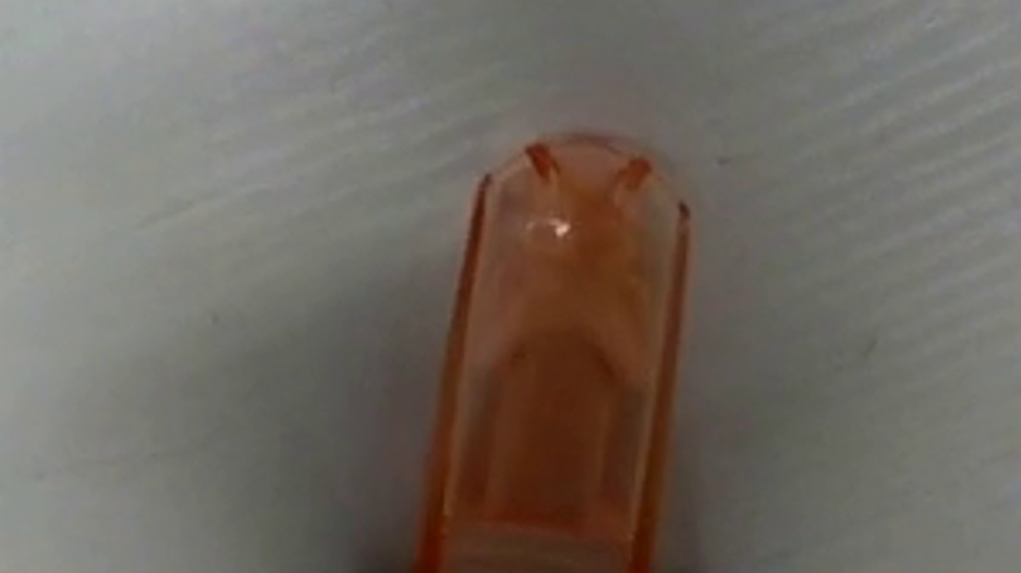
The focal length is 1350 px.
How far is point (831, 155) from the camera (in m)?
0.130
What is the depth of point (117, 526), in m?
0.145
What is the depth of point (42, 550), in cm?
14.5
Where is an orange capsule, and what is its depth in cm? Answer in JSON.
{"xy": [537, 523], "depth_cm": 13.5}
